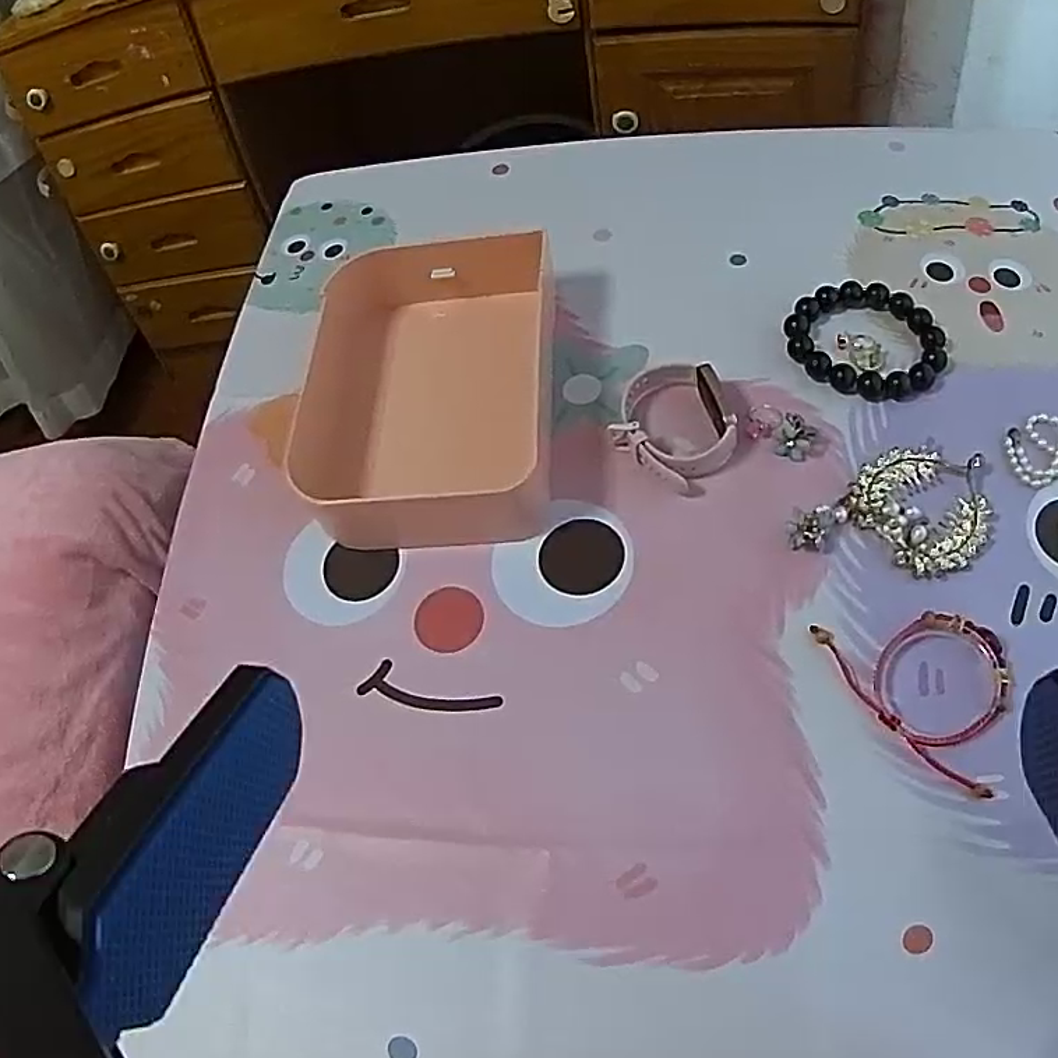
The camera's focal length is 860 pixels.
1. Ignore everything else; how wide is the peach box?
Close to 13.6 cm.
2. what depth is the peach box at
I'd say 46.1 cm.
